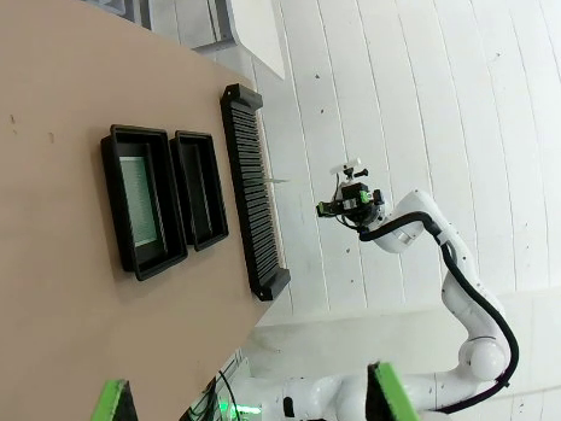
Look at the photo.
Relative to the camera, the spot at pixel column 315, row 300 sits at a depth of 2.17 m.
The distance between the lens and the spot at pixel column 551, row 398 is 1.88 m.
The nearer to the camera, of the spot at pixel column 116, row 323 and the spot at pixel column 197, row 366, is the spot at pixel column 116, row 323.
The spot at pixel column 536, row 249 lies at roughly 1.90 m from the camera.
